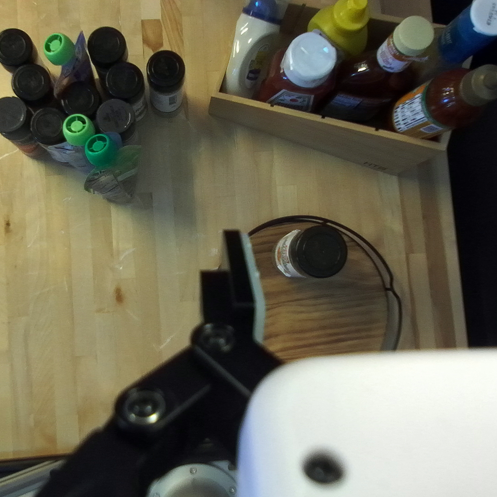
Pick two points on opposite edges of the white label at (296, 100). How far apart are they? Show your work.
True size ≈ 4.8 cm
Edge pixels: (272, 96), (312, 103)
Size in the image = √((312 - 272)² + (103 - 96)²) = 41 px
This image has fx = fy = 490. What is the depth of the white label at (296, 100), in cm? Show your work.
Distance = focal length × true size / size in the image = 490 × 4.8 / 41 = 57.4 cm
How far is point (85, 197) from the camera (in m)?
0.646
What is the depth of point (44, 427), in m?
0.620
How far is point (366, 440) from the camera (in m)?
0.067
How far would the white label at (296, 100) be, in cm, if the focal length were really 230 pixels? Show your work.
Distance = focal length × true size / size in the image = 230 × 4.8 / 41 = 26.9 cm
